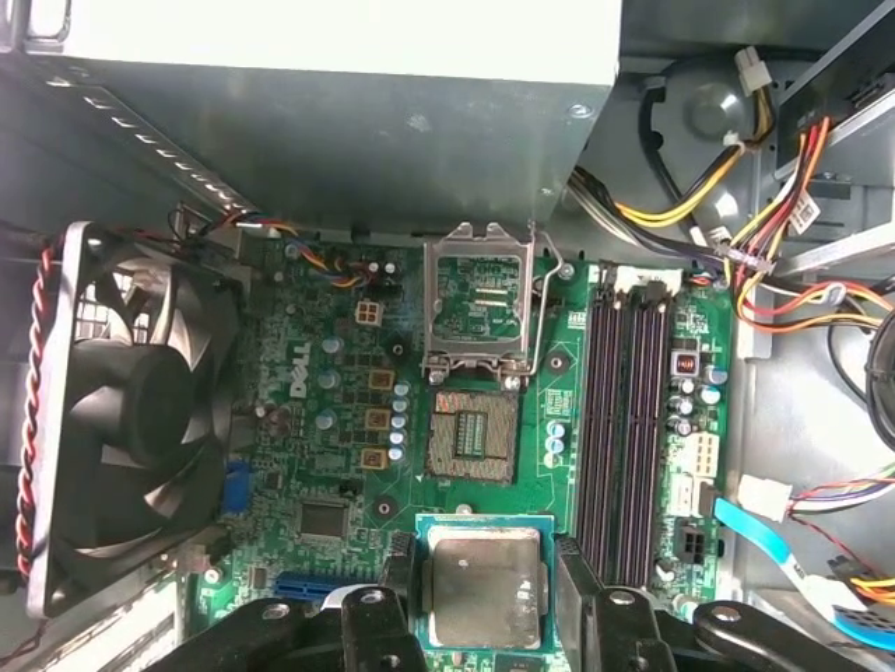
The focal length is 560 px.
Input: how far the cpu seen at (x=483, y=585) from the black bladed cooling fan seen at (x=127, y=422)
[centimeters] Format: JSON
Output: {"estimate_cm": 10.8}
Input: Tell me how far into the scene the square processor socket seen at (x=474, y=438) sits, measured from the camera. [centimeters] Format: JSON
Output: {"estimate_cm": 25.8}
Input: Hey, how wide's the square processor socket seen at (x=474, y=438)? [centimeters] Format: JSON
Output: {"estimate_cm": 4.0}
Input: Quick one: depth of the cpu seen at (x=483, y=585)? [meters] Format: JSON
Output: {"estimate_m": 0.149}
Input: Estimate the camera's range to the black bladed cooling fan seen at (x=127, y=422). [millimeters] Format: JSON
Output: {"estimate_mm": 152}
